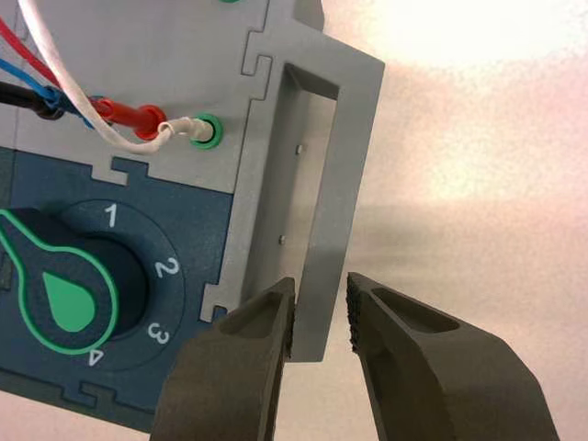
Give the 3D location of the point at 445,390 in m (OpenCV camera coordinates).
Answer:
(0.027, 0.030, 0.070)

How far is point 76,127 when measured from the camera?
16.3cm

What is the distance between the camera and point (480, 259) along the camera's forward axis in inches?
8.84

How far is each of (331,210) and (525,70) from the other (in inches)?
6.04

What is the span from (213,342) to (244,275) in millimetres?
74

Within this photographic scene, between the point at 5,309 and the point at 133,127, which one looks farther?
the point at 5,309

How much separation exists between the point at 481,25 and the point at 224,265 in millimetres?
193

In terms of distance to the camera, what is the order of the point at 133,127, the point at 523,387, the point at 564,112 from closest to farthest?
1. the point at 523,387
2. the point at 133,127
3. the point at 564,112

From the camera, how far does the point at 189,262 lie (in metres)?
0.16

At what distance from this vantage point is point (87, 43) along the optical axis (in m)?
0.16

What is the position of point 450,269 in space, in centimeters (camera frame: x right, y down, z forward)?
(9.2, 2.9, 22.8)

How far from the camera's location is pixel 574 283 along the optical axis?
21.7cm

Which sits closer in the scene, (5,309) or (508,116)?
(5,309)

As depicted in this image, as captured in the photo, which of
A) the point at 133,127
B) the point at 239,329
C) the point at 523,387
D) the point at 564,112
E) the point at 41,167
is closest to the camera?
the point at 523,387

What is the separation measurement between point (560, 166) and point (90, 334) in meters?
0.24

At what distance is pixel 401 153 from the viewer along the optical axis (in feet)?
0.74

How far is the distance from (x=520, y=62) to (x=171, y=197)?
0.656ft

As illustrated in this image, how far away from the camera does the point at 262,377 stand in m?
0.07

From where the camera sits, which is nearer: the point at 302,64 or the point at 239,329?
the point at 239,329

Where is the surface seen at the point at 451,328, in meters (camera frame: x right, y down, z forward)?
(0.036, 0.025, 0.089)

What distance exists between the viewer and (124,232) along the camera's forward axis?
16.2 centimetres

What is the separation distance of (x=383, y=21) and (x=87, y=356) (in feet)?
0.76

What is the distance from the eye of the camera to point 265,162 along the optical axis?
154 mm
